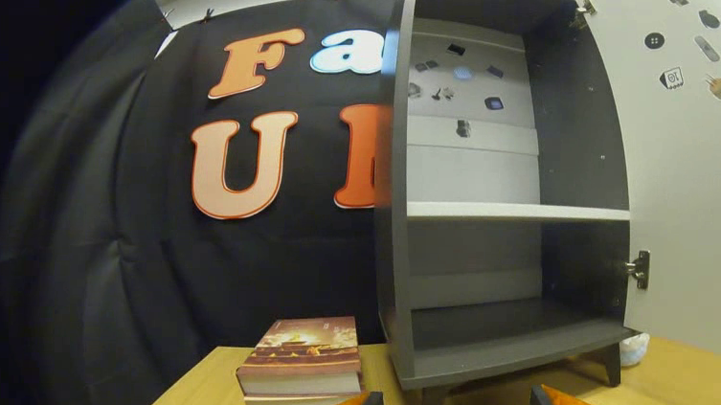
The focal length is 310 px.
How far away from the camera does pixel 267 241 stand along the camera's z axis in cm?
71.9

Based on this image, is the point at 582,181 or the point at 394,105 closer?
the point at 394,105

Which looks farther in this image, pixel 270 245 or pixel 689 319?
pixel 270 245

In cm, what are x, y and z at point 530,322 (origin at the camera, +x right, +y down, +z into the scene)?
(25.9, 20.8, 38.5)

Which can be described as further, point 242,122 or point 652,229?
point 242,122

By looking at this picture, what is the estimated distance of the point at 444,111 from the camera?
61.7cm

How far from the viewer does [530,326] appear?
1.203 ft

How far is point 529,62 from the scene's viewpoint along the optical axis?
2.073ft

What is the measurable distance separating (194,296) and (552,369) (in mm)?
875

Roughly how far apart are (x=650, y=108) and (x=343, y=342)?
0.604m

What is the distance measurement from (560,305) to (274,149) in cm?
75.5

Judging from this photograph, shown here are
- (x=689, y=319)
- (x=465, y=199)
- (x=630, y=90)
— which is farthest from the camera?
(x=465, y=199)

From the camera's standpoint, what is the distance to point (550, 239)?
1.704ft

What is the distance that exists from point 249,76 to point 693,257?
106.7cm

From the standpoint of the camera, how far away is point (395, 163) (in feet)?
0.979

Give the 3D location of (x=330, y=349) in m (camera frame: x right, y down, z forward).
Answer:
(-0.054, 0.229, 0.386)

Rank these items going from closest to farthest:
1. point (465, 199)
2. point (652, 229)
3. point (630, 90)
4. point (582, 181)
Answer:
point (652, 229)
point (630, 90)
point (582, 181)
point (465, 199)

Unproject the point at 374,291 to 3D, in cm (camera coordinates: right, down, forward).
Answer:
(2.9, 23.4, 68.9)

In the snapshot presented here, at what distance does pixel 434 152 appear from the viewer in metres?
0.593

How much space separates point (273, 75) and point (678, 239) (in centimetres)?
98.7

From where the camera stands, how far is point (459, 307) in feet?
1.710

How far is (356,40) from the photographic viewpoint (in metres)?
0.840

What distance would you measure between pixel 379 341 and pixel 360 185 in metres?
0.430
